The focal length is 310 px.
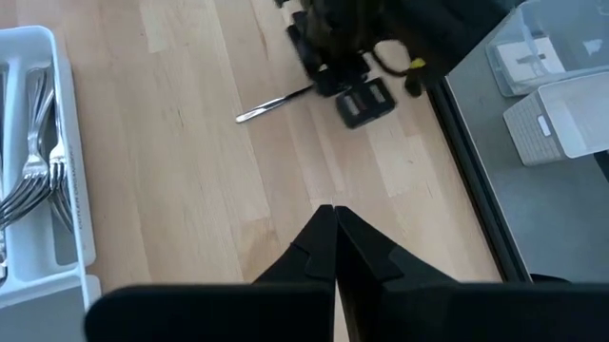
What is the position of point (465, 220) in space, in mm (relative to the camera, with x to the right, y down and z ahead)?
(201, 61, 379)

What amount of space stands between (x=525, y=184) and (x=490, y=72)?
55.2 centimetres

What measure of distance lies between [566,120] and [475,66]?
0.45 meters

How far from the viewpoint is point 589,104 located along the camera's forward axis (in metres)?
1.25

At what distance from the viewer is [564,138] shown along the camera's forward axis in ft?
3.94

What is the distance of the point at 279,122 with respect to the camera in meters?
0.38

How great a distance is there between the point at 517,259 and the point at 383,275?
387 mm

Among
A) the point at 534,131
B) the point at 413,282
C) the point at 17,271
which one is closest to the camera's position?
the point at 413,282

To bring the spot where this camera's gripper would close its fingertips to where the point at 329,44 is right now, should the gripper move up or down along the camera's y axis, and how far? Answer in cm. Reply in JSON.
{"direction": "up", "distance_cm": 13.7}

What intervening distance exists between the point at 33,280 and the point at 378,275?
13.53 inches

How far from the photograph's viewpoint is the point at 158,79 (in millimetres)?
380

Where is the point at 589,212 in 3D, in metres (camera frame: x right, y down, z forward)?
(1.269, 0.182, 1.354)

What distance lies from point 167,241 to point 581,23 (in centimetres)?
197.1

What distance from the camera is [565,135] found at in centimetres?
120.4

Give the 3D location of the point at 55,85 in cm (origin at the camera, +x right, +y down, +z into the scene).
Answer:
(-25.5, -8.9, 31.7)

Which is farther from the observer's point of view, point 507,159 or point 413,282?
point 507,159

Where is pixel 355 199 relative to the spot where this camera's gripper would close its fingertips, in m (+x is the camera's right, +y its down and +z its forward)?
(0.053, 0.016, 0.262)

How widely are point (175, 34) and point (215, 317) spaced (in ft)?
1.43

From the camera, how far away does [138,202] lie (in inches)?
13.55

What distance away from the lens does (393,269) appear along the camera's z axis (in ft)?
0.21

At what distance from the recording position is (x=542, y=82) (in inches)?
54.76

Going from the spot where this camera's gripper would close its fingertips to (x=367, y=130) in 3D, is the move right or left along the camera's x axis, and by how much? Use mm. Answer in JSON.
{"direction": "right", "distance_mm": 72}

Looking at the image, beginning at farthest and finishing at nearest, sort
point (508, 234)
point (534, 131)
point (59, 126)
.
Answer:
point (534, 131) > point (508, 234) > point (59, 126)

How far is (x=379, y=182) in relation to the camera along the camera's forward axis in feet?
1.24

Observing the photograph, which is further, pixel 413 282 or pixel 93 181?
pixel 93 181

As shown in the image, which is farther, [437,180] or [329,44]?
[437,180]

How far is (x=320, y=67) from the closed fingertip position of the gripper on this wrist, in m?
0.25
